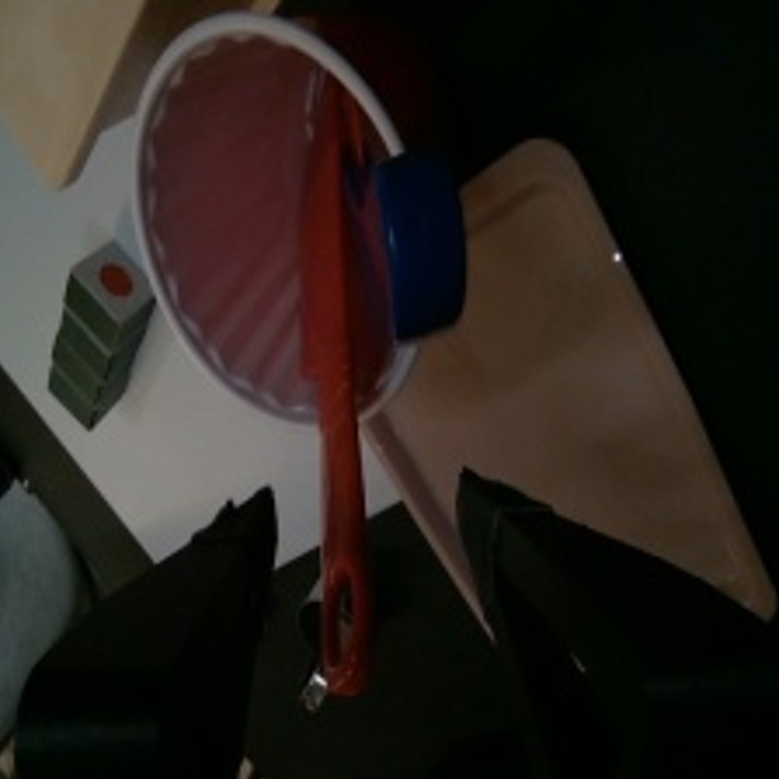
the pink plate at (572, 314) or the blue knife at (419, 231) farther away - the pink plate
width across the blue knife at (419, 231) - 15 millimetres
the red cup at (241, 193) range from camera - 218 millimetres
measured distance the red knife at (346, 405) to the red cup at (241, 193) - 100 millimetres
